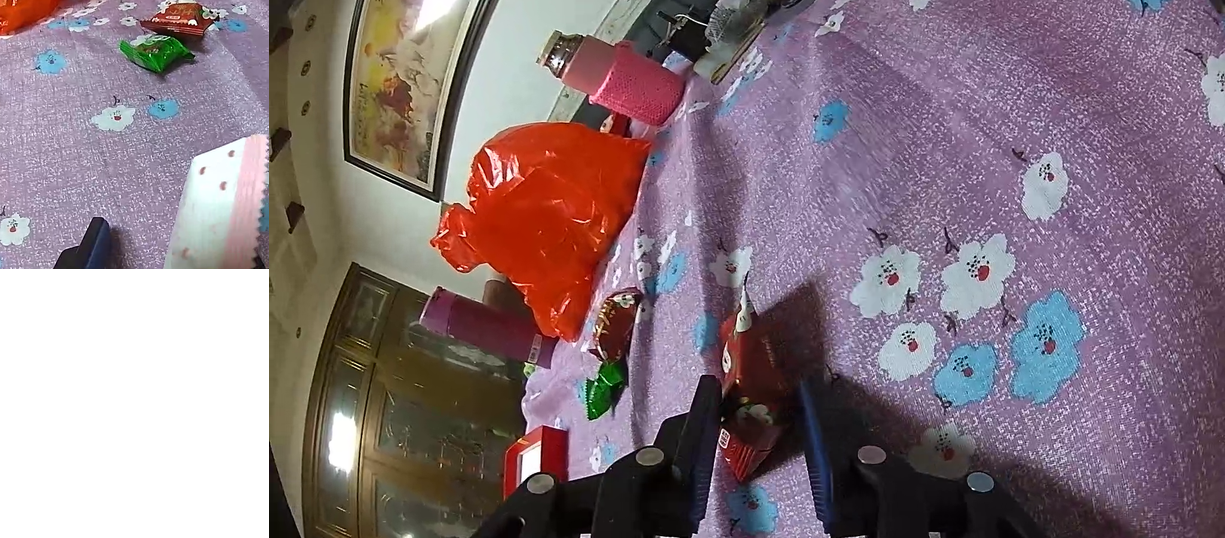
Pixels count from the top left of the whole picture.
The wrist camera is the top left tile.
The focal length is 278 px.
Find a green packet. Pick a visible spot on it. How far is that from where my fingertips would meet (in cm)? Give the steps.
Where the fingertips would meet: at (158, 224), depth: about 13.1 cm
Green packet: at (157, 51), depth: about 19.5 cm
Forward = object depth - fingertip depth = 19.5 - 13.1 = 6.4 cm
Right of the fingertips: about -0.1 cm
Down from the fingertips: about -10.9 cm
Distance = sqrt(forward^2 + right^2 + down^2) = sqrt(6.4^2 + (-0.1)^2 + (-10.9)^2) = 12.6 cm
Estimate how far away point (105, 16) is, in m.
0.259
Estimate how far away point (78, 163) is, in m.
0.154
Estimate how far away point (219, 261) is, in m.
0.074
